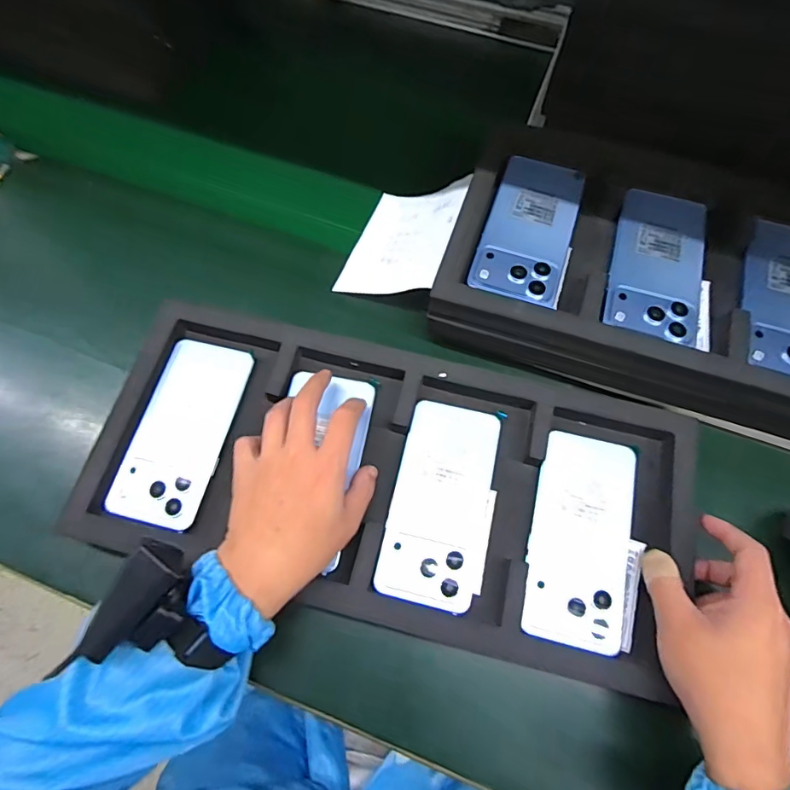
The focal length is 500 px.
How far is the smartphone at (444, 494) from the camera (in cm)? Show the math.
Edges: (467, 408), (422, 605)
True size across the line of sight: about 16.3 cm
Size in pixels = sqrt((467 - 422)^2 + (605 - 408)^2) = 202 px
Depth = focal length * true size / size in pixels = 500 * 16.3 / 202 = 40.3 cm
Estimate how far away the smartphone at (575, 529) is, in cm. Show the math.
Edges: (599, 439), (572, 648)
True size across the line of sight: about 16.7 cm
Size in pixels = sqrt((599 - 572)^2 + (648 - 439)^2) = 211 px
Depth = focal length * true size / size in pixels = 500 * 16.7 / 211 = 39.6 cm
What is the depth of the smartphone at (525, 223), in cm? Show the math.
Edges: (546, 163), (511, 298)
True size across the line of sight: about 12.5 cm
Size in pixels = sqrt((546 - 511)^2 + (298 - 163)^2) = 139 px
Depth = focal length * true size / size in pixels = 500 * 12.5 / 139 = 45.0 cm
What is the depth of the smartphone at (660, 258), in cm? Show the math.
Edges: (667, 196), (647, 334)
True size across the line of sight: about 11.9 cm
Size in pixels = sqrt((667 - 647)^2 + (334 - 196)^2) = 139 px
Depth = focal length * true size / size in pixels = 500 * 11.9 / 139 = 42.8 cm
